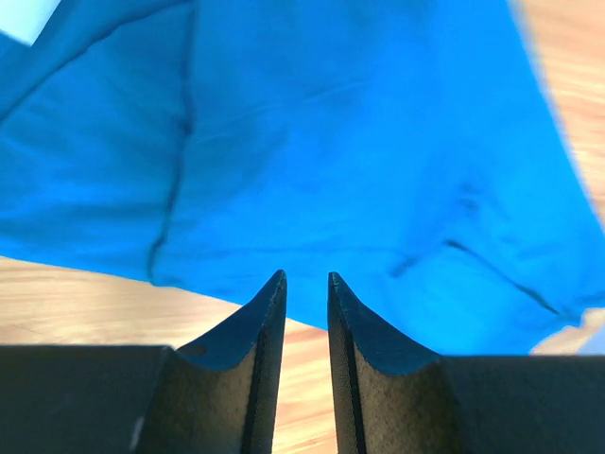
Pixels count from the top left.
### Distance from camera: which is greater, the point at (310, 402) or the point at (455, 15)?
The point at (310, 402)

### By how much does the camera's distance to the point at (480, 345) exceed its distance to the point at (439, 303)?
104mm

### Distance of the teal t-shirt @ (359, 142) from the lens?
198mm

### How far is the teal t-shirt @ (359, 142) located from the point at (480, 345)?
359mm

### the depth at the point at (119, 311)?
208mm

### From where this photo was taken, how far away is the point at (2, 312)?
181mm

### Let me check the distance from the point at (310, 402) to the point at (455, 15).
340mm

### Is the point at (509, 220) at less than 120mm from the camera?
No

